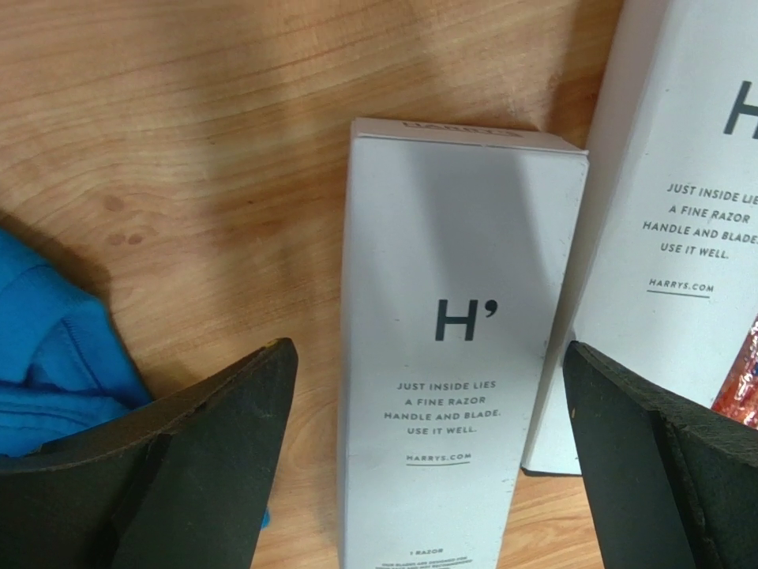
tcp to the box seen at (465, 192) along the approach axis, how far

14 millimetres.

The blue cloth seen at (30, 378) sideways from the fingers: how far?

Left 124 millimetres.

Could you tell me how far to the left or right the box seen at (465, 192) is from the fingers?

Right 8 millimetres.

